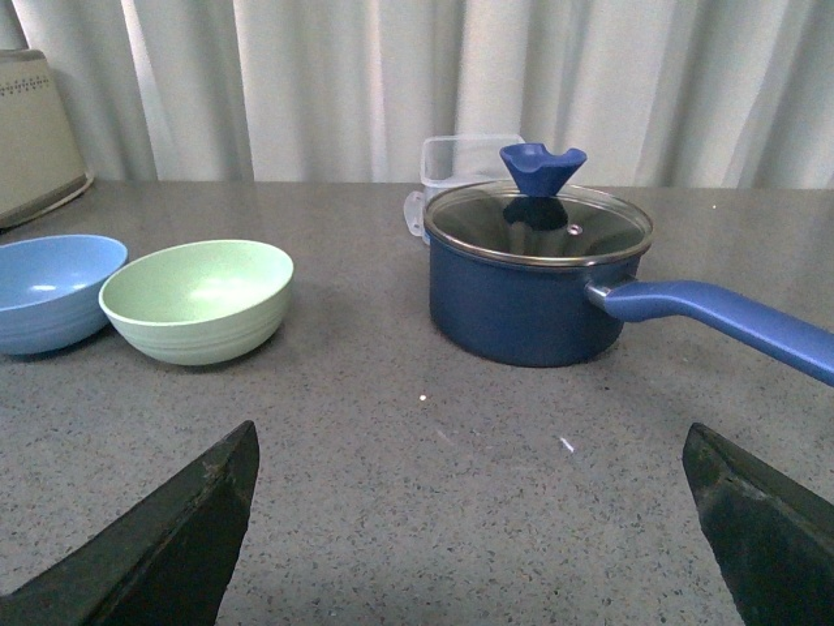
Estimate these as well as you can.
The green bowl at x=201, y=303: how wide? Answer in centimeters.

12.6 cm

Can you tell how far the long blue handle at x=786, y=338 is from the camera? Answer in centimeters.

24.2 cm

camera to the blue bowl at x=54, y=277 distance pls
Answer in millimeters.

458 mm

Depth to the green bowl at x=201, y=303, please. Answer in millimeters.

436 mm

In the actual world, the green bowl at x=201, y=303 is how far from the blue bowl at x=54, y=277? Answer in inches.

5.7 in

